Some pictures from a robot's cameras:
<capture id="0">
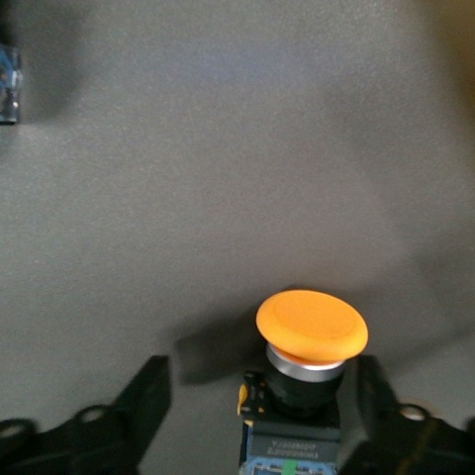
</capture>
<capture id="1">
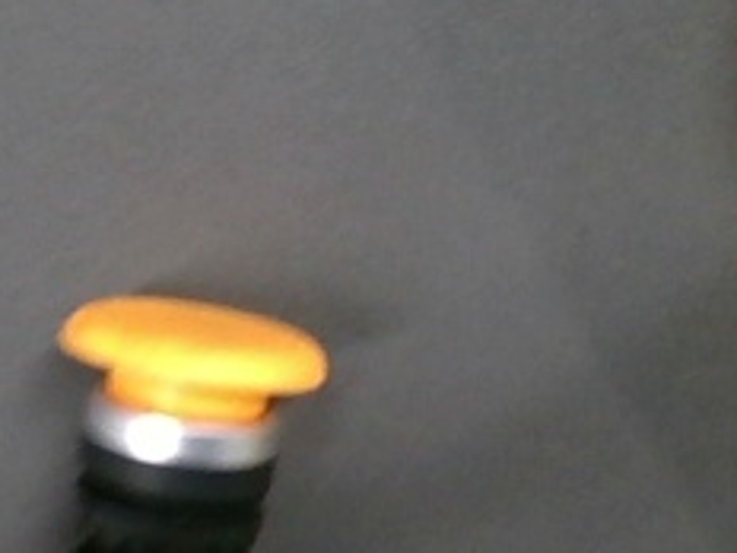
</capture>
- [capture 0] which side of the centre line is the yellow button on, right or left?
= right
